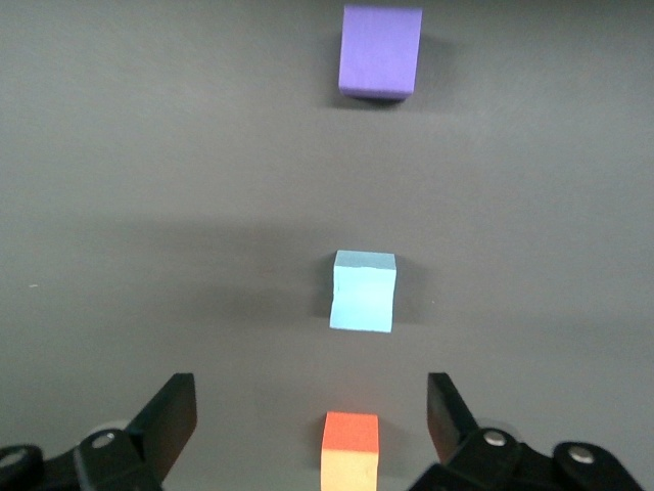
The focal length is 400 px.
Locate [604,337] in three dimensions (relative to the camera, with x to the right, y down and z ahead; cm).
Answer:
(29.2, 9.6, 41.7)

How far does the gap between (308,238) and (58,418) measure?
41.3 cm

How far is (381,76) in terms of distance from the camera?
1.038 feet

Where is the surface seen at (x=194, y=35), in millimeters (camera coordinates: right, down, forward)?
(-130, -203, 376)

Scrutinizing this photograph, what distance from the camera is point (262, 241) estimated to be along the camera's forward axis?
0.423 m

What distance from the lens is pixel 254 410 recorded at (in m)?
0.478

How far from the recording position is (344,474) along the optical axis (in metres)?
0.417

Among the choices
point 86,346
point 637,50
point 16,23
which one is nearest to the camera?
point 637,50

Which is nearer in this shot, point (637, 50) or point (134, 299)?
point (637, 50)

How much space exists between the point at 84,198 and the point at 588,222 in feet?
1.728

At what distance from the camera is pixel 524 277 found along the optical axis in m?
0.408

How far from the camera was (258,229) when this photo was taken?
42.0 centimetres

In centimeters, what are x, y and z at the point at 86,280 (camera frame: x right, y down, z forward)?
(-28.2, 3.9, 45.4)

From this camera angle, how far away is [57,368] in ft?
1.603

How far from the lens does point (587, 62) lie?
1.160 feet

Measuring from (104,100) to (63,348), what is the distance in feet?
0.987

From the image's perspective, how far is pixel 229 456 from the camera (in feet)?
1.638

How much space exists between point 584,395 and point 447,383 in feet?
1.331

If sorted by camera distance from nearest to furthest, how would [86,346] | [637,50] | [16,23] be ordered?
[637,50]
[16,23]
[86,346]

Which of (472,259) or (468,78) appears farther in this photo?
(472,259)

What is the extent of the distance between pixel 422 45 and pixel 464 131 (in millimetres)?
88

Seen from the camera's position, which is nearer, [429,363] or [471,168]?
[471,168]

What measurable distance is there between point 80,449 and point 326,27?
0.372 meters
